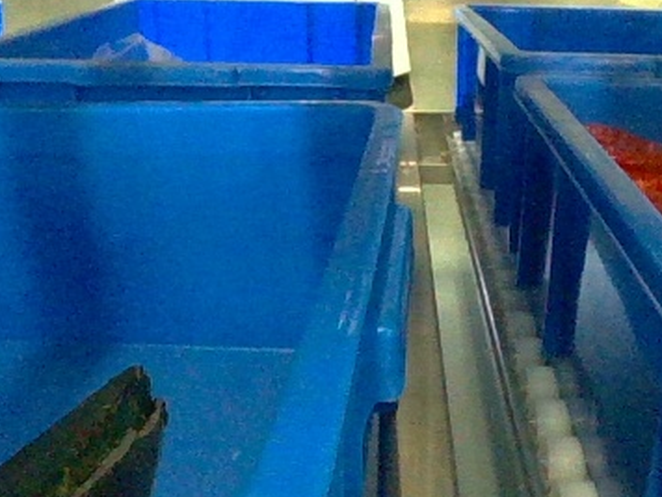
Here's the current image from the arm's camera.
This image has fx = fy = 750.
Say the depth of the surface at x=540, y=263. Roughly 573 mm.
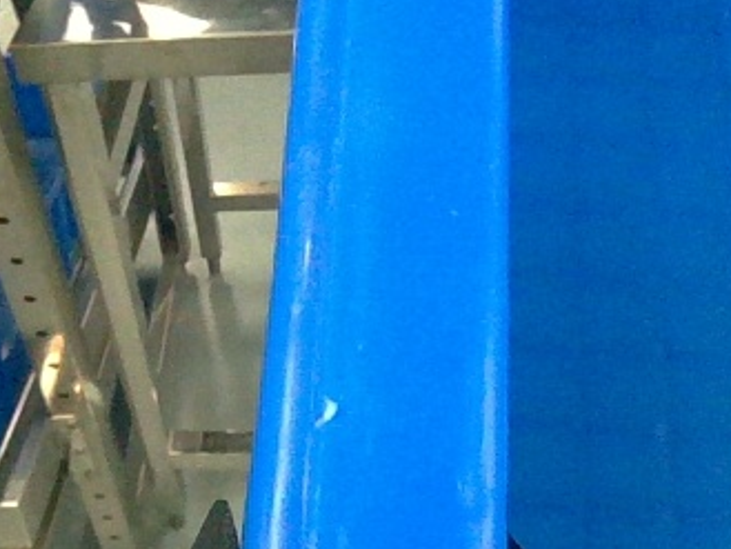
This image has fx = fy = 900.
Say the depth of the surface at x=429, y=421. Roughly 71 mm.
